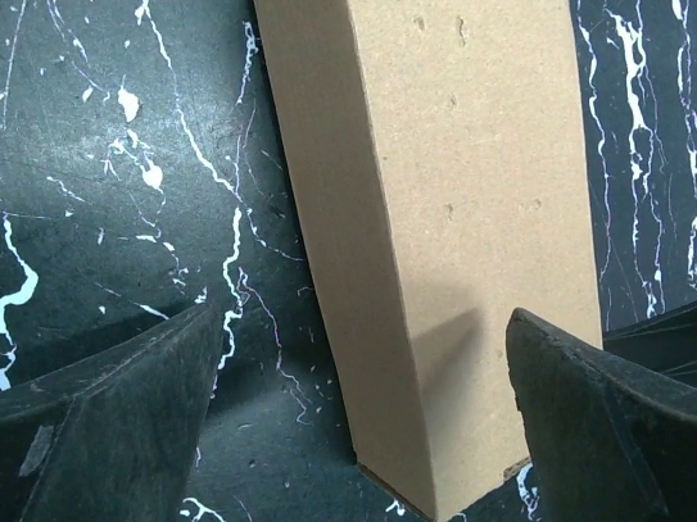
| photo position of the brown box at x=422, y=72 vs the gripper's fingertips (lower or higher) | higher |
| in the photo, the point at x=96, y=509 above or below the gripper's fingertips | below |
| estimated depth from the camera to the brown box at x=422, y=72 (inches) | 5.5 |
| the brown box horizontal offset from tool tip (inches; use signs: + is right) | +0.7 |
